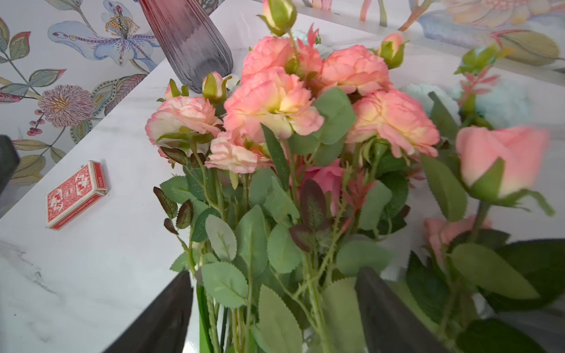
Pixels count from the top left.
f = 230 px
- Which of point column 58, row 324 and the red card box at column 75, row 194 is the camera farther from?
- the red card box at column 75, row 194
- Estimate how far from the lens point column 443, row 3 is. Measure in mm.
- 301 millimetres
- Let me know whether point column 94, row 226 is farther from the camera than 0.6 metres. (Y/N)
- N
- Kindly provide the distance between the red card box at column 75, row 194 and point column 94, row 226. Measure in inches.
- 2.5 inches
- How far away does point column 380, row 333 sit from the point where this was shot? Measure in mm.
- 88 millimetres
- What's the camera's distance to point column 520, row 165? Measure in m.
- 0.164 metres
